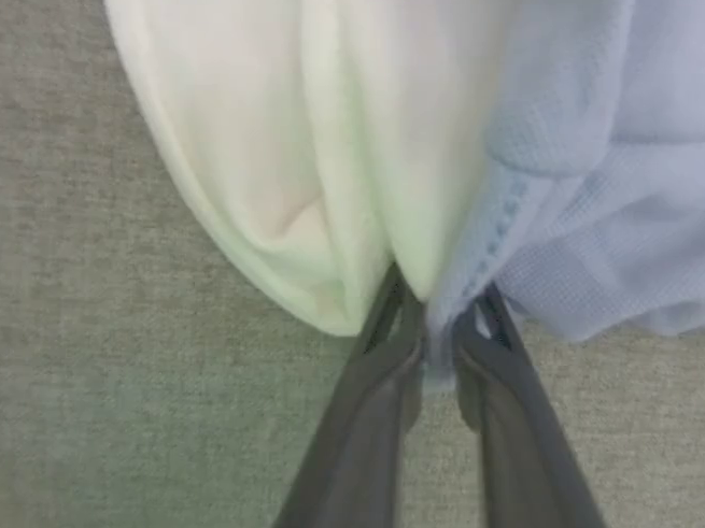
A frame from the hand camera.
(1) What is the depth value of the spot at pixel 610,255, in millimetres? Just the number.
Solution: 103
(2) Would you say the spot at pixel 412,175 sits under 39 millimetres away from the camera?
Solution: no
(3) Need depth of the spot at pixel 424,14 from the camera. Measure in millimetres. Just the number.
Solution: 96
(4) Estimate how far from the lens the spot at pixel 181,8 is. Measure in millimetres. Just the number.
Solution: 98
(5) What depth does the camera see the spot at pixel 323,366 at, in millimetres? Just the number.
Solution: 113
(6) Tell me the distance between the camera and the spot at pixel 54,459. Measure in millimetres. Just the number.
Solution: 113
